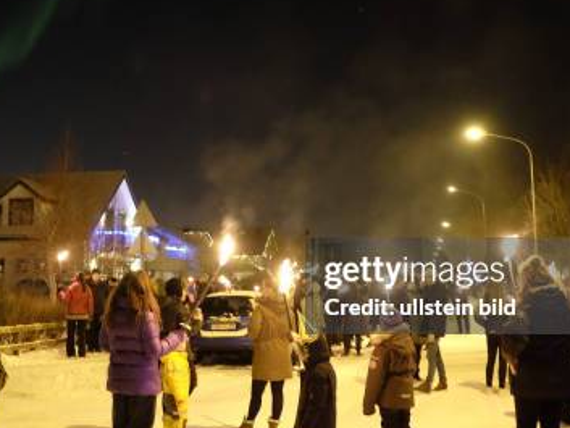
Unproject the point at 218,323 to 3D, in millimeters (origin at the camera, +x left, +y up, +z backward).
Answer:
(1554, -2561, -19808)

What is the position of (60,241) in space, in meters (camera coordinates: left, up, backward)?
(11.36, -1.41, -42.20)

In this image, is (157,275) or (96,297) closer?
(96,297)

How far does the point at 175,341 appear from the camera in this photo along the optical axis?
8.25 metres

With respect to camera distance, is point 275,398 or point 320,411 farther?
point 275,398

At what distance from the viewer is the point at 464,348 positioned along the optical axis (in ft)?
81.2

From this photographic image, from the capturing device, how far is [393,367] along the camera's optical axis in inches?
355

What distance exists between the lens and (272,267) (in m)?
12.5

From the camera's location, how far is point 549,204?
4480 centimetres

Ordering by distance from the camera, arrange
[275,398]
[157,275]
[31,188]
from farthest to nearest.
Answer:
[157,275] → [31,188] → [275,398]

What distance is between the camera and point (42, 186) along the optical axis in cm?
4864

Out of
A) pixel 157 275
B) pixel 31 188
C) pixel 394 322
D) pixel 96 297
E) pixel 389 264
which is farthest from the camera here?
pixel 157 275

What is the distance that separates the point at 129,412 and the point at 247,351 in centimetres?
1241

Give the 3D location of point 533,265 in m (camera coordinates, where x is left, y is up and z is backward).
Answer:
(-2.45, -0.51, -8.63)

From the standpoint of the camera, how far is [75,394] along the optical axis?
49.4 ft

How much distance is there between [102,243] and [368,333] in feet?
98.3

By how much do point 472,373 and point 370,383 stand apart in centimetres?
989

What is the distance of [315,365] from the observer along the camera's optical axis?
307 inches

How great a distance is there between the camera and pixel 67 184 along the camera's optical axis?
4314cm

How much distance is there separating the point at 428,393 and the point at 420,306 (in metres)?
1.65

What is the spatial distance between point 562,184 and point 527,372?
39.5 metres

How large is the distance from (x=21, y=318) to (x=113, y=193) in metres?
29.2

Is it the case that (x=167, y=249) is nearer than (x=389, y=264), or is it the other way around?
(x=389, y=264)
